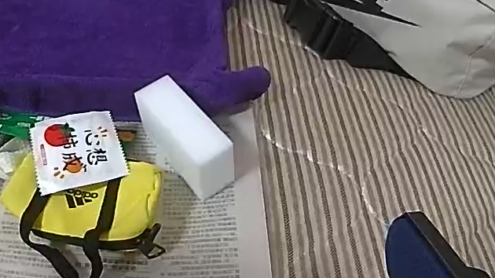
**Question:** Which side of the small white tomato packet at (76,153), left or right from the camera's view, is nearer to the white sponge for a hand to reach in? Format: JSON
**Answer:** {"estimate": "right"}

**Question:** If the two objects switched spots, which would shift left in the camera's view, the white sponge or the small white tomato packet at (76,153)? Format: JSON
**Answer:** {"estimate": "the white sponge"}

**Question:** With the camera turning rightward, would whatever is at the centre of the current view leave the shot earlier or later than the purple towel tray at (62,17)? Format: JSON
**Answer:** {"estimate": "later"}

